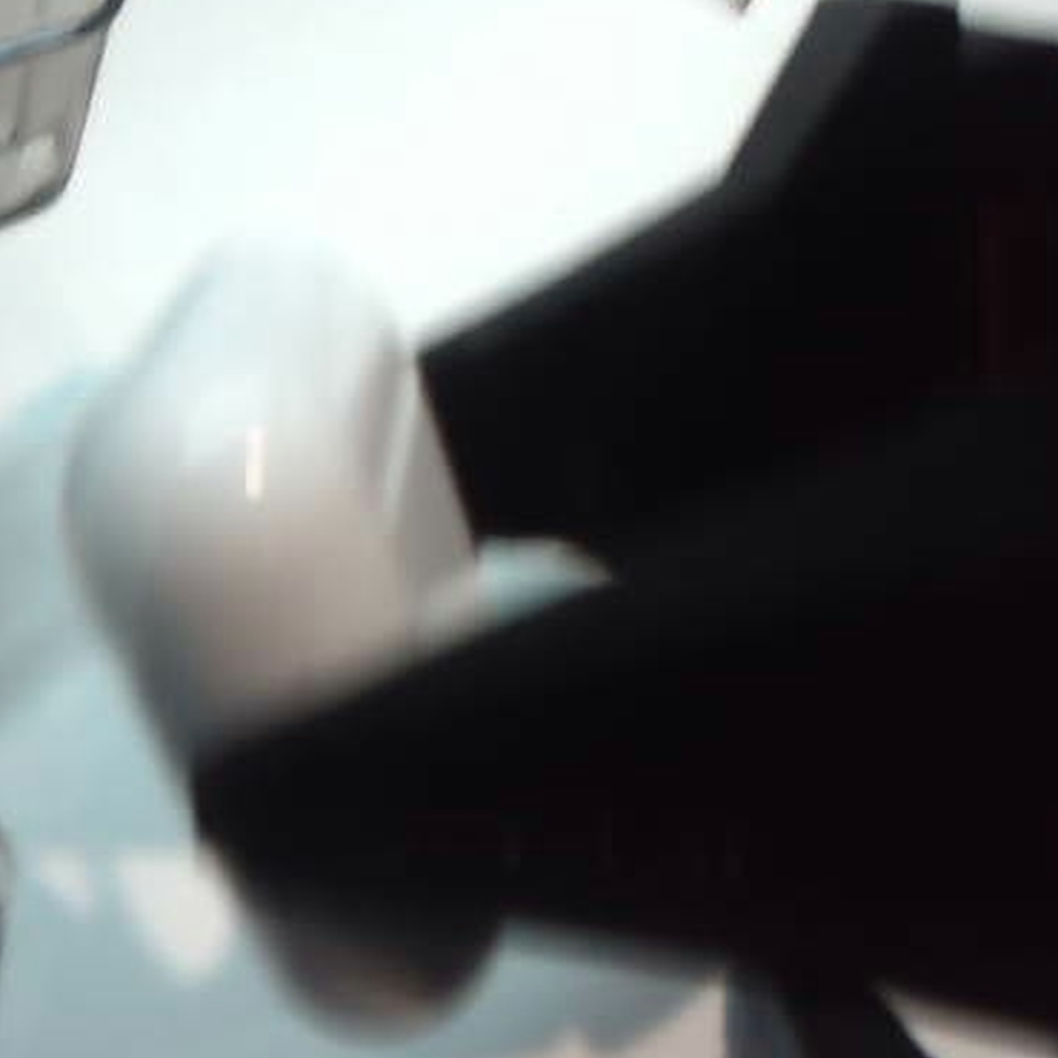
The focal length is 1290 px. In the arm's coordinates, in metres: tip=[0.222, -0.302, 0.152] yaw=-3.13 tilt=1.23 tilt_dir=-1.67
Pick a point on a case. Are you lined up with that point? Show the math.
Case: at (267, 518)
Where the gripper would land if lowered straight down: (349, 898)
Gap right in the image ≈ -0.014 m
Gap up in the image ≈ 0.011 m
Image right, in the arm's axes = (cos(yaw), sin(yaw)) = (cos(-3.13), sin(-3.13)) = (-1.000, -0.012)
Image up, in the arm's axes = (-sin(yaw), cos(yaw)) = (0.012, -1.000)
Move = gap right × image right + gap up × image up = -0.014 × (-1.000, -0.012) + 0.011 × (0.012, -1.000) = (0.014, -0.011) m
Goal = tip + move = (0.222, -0.302) + (0.014, -0.011) = (0.236, -0.313) m
Length of the move = √(0.014² + (-0.011)²) = 0.018 m
Lined up (within 0.02 m)? 0.018 < 0.02, so yes
